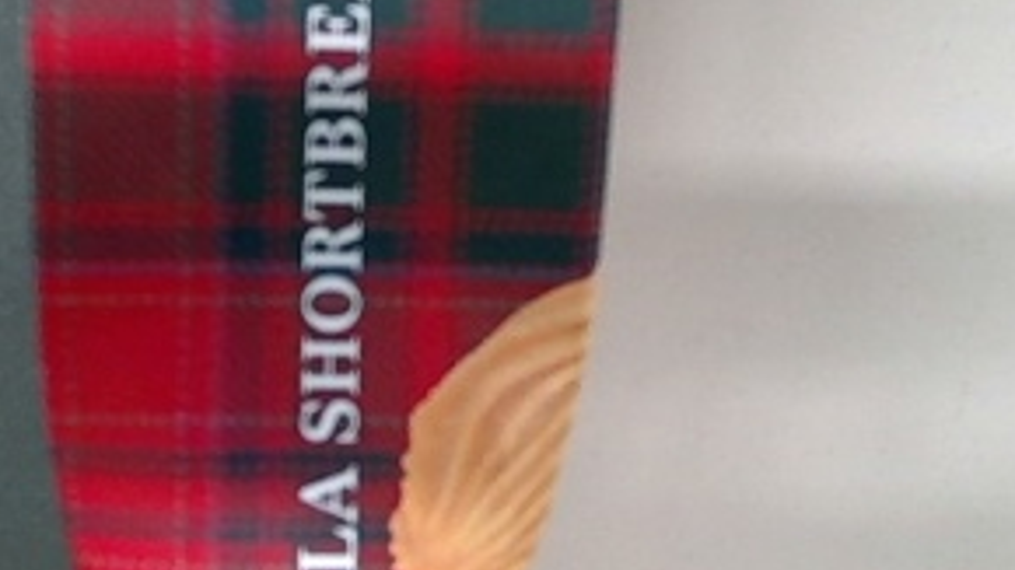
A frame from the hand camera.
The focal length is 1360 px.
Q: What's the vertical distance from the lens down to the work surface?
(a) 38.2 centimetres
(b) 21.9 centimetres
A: (b) 21.9 centimetres
